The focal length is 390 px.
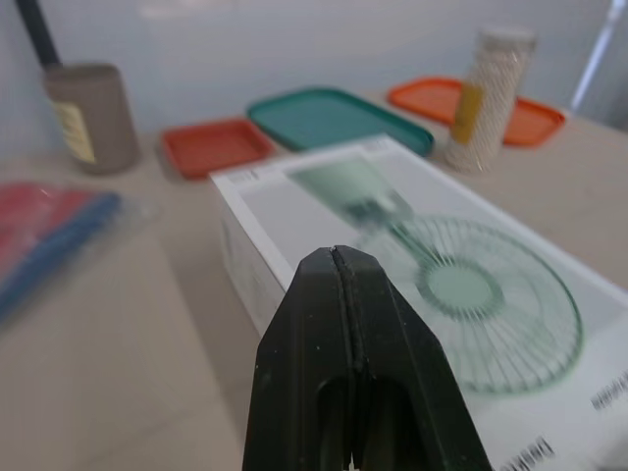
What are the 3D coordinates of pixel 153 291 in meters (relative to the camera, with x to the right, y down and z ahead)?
(-0.120, 0.042, 0.286)

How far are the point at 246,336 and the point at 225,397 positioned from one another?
44 millimetres

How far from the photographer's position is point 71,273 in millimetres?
298

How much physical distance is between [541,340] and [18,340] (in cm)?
30.4

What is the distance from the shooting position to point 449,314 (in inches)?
6.82

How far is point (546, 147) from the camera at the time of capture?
47.5 cm

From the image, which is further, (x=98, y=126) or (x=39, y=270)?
(x=98, y=126)

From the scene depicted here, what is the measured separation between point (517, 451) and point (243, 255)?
0.534 feet

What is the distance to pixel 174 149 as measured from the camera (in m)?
0.450

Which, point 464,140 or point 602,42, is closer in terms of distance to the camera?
point 464,140

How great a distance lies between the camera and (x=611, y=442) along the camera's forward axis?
0.438ft

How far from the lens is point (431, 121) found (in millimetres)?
532

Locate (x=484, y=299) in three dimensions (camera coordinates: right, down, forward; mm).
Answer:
(79, 30, 181)

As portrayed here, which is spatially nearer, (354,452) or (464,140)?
(354,452)

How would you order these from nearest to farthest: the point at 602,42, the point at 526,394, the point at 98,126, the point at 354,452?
the point at 354,452 < the point at 526,394 < the point at 98,126 < the point at 602,42

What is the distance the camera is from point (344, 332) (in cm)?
6.3

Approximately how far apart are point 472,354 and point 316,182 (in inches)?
5.60

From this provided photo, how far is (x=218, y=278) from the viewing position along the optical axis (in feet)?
0.978

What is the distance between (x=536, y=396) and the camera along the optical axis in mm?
145

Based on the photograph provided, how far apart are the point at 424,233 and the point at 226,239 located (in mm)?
133

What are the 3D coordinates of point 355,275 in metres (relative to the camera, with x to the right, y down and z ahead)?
(0.008, 0.008, 0.076)

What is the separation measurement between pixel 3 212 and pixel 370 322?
364 mm

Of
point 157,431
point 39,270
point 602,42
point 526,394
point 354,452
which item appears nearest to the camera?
point 354,452
